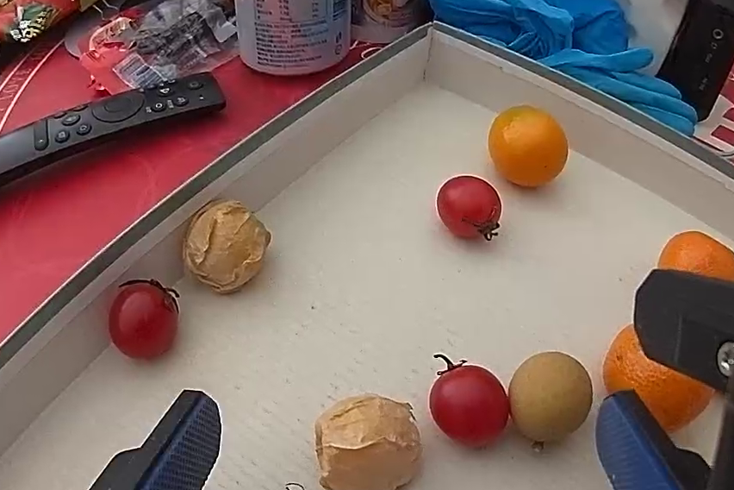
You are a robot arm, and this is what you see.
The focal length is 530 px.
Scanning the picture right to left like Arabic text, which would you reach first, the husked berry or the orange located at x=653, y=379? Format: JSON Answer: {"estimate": "the orange"}
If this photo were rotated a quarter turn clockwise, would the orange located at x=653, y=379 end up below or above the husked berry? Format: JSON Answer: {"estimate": "below"}
